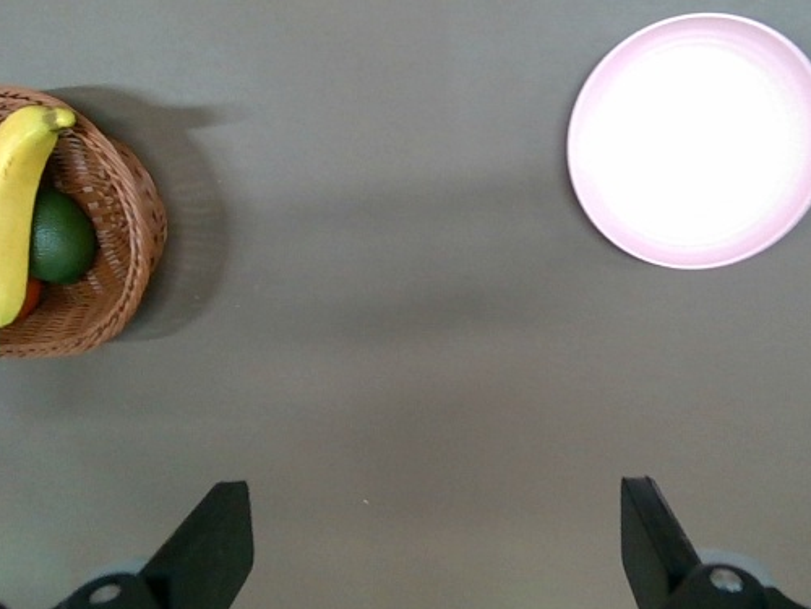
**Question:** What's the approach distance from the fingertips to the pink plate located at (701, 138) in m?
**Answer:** 0.345 m in the pointing direction.

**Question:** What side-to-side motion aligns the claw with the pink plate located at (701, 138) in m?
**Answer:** 0.191 m to the right to line up with the pink plate located at (701, 138).

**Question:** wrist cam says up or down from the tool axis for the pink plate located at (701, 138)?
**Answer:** Shift up, then it points at the pink plate located at (701, 138).

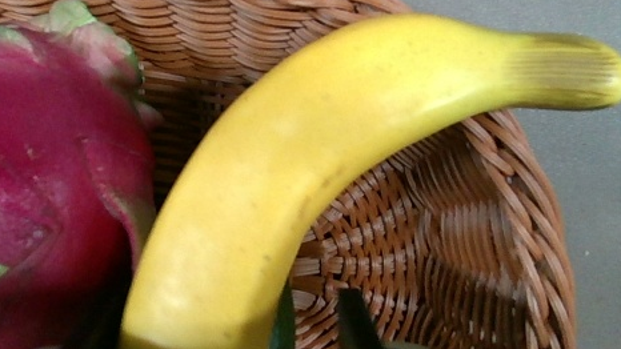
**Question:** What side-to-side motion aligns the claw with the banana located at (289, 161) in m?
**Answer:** 0.016 m to the right to line up with the banana located at (289, 161).

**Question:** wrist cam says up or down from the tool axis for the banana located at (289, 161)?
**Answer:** Shift up, then it points at the banana located at (289, 161).

